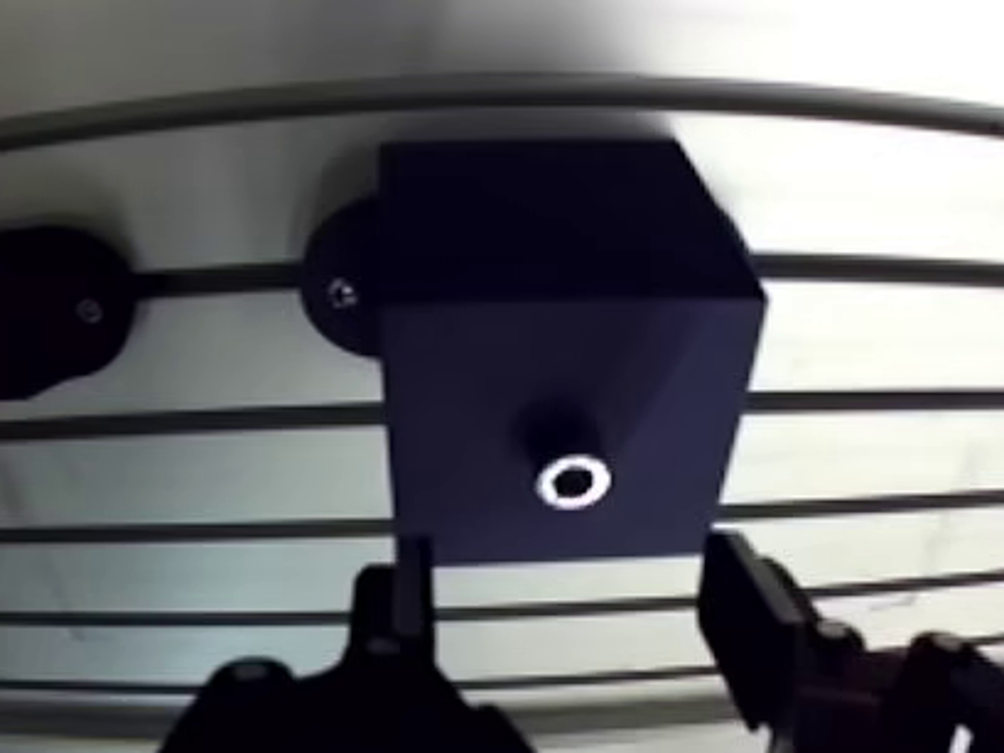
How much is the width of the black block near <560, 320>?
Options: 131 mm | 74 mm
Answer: 74 mm
